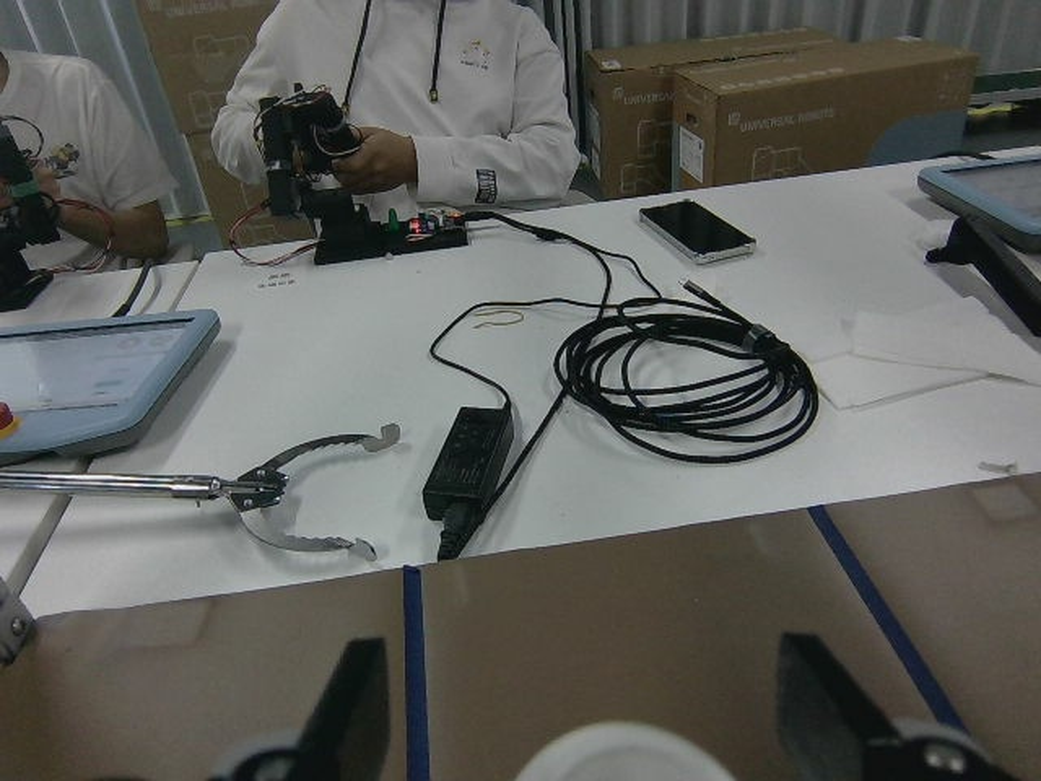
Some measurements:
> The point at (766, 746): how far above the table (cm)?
It's 7.5 centimeters up.
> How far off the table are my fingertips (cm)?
The tips are 26.3 centimeters up.
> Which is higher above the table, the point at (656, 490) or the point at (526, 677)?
It's the point at (526, 677).
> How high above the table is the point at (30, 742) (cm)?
Its height is 7.6 centimeters.
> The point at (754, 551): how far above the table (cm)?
It's 7.6 centimeters up.
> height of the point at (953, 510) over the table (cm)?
Its height is 7.7 centimeters.
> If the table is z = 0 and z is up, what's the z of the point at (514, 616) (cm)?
It's 7.6 centimeters up.
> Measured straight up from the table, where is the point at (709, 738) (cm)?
Its height is 7.5 centimeters.
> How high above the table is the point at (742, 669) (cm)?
It's 7.5 centimeters up.
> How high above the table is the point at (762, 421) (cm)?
It's 0.0 centimeters up.
